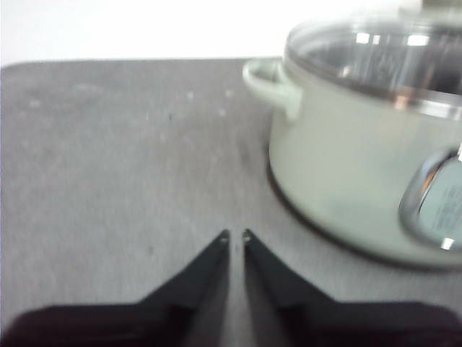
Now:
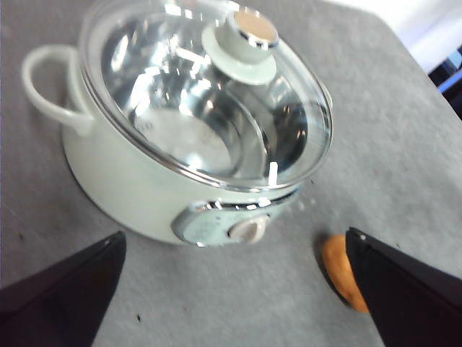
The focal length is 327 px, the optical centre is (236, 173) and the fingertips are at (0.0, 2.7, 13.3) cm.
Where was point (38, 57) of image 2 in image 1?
[253, 66]
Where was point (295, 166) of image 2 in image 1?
out of view
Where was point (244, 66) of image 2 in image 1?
[458, 10]
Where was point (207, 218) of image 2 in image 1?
[454, 178]
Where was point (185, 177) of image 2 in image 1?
[414, 114]
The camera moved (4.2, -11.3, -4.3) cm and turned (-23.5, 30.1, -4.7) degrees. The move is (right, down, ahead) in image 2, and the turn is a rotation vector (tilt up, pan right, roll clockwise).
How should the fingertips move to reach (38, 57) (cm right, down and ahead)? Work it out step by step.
Match in image 1: (253, 66)
Lens distortion: small
Without the rotation = (253, 66) rotated by (23.5, -30.1, 4.7) degrees = (63, -157)
Parallax in y = -157 − 57 = -214 px
Pixels from centre = -157 − 173 = -330 px
Depth = (focal length × move down − pixels from centre × move ahead) ÷ parallax = (327 × (-11.3) − (-330) × (-4.3)) ÷ (-214) = (-3695.1 − 1419) ÷ (-214) = -5114.1 ÷ (-214) = 23.9 cm
Right of the camera = (x − centre x) × depth ÷ focal length = (38 − 236) × 23.9 ÷ 327 = -14.5 cm
Down from the camera = (y − centre y) × depth ÷ focal length = (57 − 173) × 23.9 ÷ 327 = -8.5 cm
From the fingertips = (right, down, depth) − fingertips = (-14.5, -8.5, 23.9) − (0.0, 2.7, 13.3) = (-14.5, -11.2, 10.6) cm
Would the fingertips close on that exact spot? no
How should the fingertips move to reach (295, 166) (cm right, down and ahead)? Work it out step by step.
Match in image 1: out of view, so can't triangulate
Depth ≈ 28.2 cm
Right of the camera = (x − centre x) × depth ÷ focal length = (295 − 236) × 28.2 ÷ 327 = 5.1 cm
Down from the camera = (y − centre y) × depth ÷ focal length = (166 − 173) × 28.2 ÷ 327 = -0.6 cm
From the fingertips = (right, down, depth) − fingertips = (5.1, -0.6, 28.2) − (0.0, 2.7, 13.3) = (5.1, -3.3, 14.9) cm
Would the fingertips close on that exact spot? no
